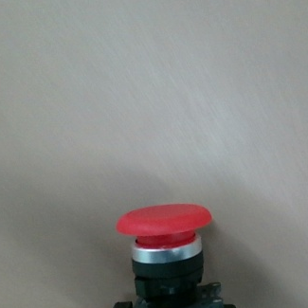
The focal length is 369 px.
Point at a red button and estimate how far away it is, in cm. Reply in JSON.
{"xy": [165, 225], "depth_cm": 14.5}
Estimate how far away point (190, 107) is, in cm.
17.6
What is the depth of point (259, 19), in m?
0.17
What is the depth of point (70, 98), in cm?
17.6
